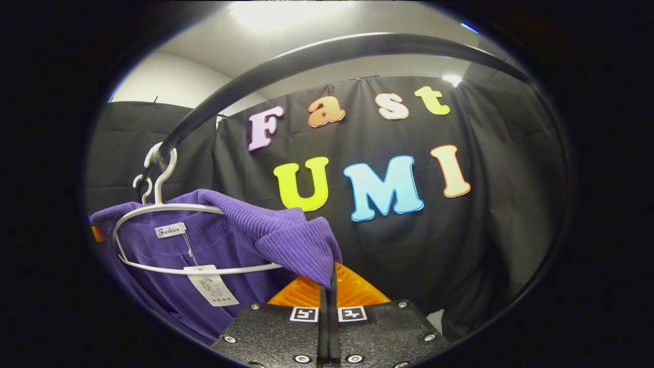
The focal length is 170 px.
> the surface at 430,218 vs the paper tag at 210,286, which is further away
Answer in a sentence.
Given the surface at 430,218 and the paper tag at 210,286, the farther one from the lens is the surface at 430,218.
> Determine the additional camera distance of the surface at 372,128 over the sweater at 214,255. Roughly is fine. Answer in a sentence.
Measured from the camera, the surface at 372,128 sits behind the sweater at 214,255 by 0.71m.
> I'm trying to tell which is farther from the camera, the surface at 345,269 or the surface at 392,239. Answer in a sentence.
Of the surface at 345,269 and the surface at 392,239, the more remote from the camera is the surface at 392,239.
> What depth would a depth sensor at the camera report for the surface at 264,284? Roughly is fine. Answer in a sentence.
In camera coordinates, the surface at 264,284 has a depth of 0.14m.
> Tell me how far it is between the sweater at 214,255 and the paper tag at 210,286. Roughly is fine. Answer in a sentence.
The vector from the sweater at 214,255 to the paper tag at 210,286 has a length of 0.05m.
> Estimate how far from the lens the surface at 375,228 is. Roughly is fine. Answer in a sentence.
From the lens, the surface at 375,228 is about 0.77m away.
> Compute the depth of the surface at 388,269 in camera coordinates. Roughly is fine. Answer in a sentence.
The surface at 388,269 has a depth from the camera of 0.70m.
